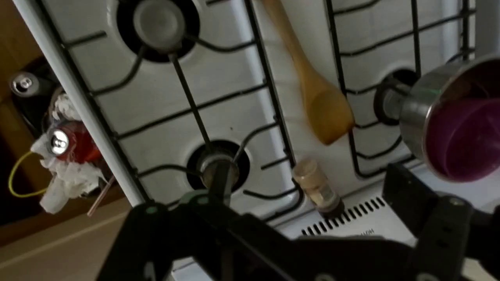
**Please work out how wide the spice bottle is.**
0.038 m

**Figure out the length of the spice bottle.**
0.107 m

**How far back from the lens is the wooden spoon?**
0.432 m

